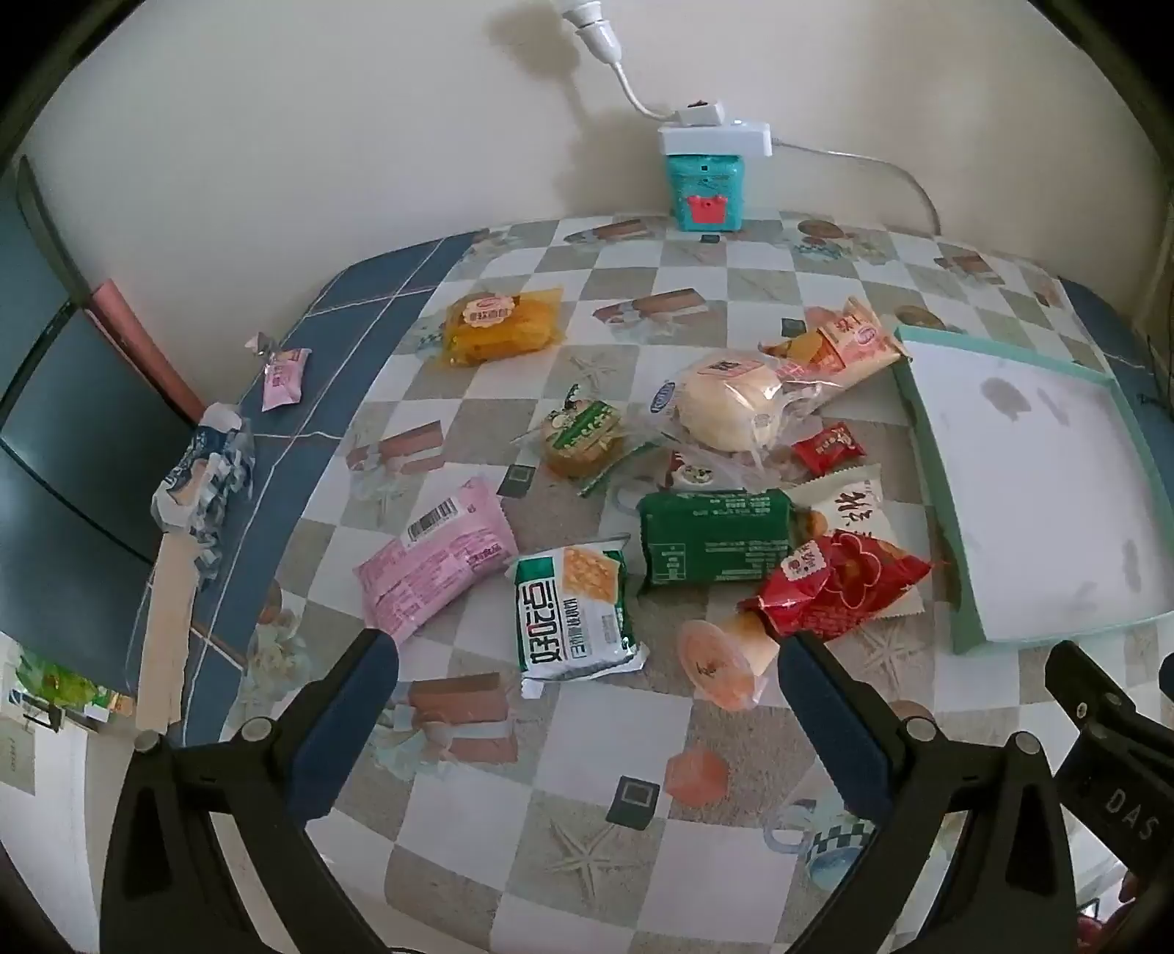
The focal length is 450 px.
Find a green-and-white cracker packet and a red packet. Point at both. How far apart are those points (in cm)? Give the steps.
Green-and-white cracker packet: at (572, 614), depth ≈ 20.8 cm
Red packet: at (833, 445), depth ≈ 23.8 cm
Difference across the image ≈ 17.7 cm
Depth difference = 23.8 − 20.8 = 3.0 cm
Total distance = √(difference across the image² + depth difference²) = √(17.7² + 3.0²) = 18.0 cm
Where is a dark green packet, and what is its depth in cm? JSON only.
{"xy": [695, 538], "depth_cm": 21.0}
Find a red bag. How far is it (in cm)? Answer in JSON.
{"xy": [837, 581], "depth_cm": 15.4}
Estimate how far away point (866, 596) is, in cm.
14.6
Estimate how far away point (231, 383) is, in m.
0.958
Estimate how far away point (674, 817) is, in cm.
17.0
